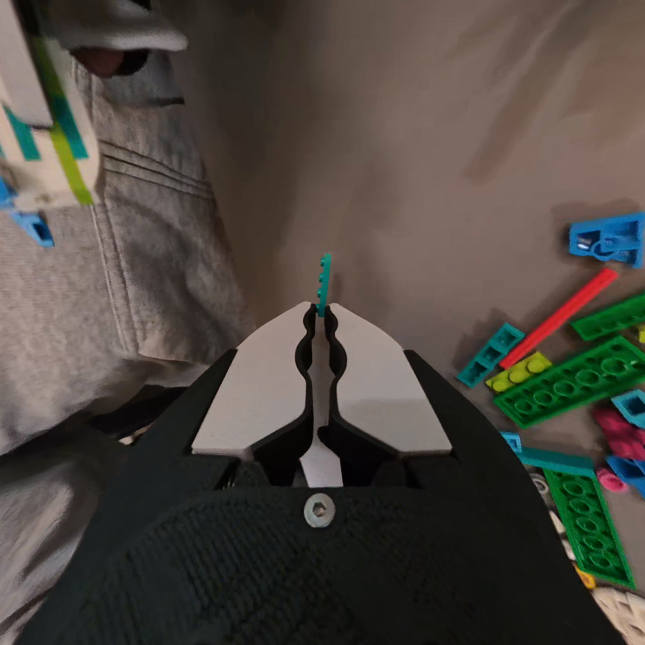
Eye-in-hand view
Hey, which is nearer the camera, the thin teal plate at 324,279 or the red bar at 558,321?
red bar
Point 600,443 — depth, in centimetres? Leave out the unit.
10.2
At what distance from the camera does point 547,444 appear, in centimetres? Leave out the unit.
11.4
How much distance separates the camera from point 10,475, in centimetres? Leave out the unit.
18.9
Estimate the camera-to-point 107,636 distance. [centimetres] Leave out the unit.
3.7
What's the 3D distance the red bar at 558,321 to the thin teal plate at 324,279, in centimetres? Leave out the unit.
9.2
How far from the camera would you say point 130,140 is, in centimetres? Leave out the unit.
17.8
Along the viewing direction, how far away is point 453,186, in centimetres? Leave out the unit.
11.0
